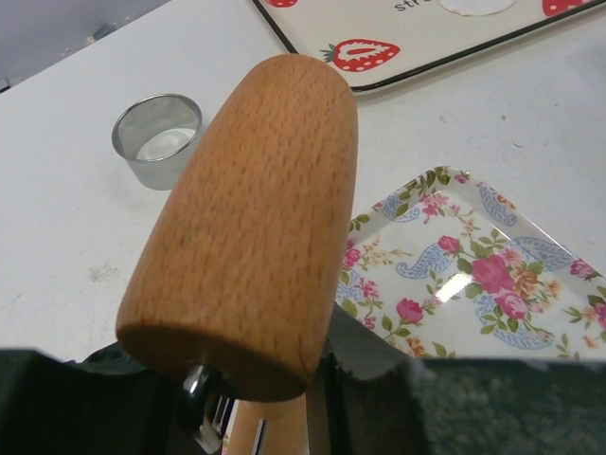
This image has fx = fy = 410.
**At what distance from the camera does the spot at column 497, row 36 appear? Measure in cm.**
About 37.1 cm.

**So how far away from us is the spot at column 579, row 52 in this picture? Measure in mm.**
About 357 mm.

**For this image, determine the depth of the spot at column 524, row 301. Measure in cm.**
About 24.7 cm.

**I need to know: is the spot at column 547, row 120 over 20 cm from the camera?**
Yes.

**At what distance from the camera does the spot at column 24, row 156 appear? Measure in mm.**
About 348 mm.

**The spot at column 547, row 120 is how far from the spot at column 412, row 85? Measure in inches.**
About 4.2 in.

